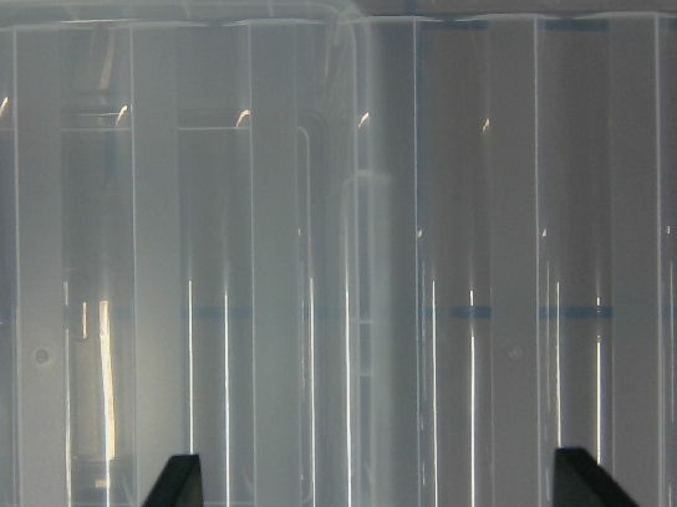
Query: Range to the surface at (601, 199)? Measure in cm. Round it. Spell it out.
Result: Forty-eight centimetres.
Query: Report the point-to-point distance between the surface at (607, 452) and the surface at (459, 190). Measure in cm. Round it. Spell it out.
Result: Twenty-five centimetres.
Query: Compute the depth of the surface at (605, 105) in camera coordinates. Measure in cm. Round it. Spell it out.
Result: Forty-eight centimetres.
Query: What distance is the surface at (406, 121) from the camera at? Measure in cm. Round it. Spell it out.
Result: Forty-eight centimetres.
Query: The surface at (619, 280) is how far from the camera? Measure in cm. Round it. Spell it out.
Result: Forty-eight centimetres.
Query: What's the camera's distance to the surface at (607, 452)? Measure in cm. Round it. Spell it out.
Result: Forty-eight centimetres.
Query: What distance separates the surface at (536, 169) from the camera? Measure in cm. Round it. Spell it out.
Result: Forty-eight centimetres.
Query: Range to the surface at (459, 190)? Measure in cm. Round it. Spell it out.
Result: Forty-eight centimetres.
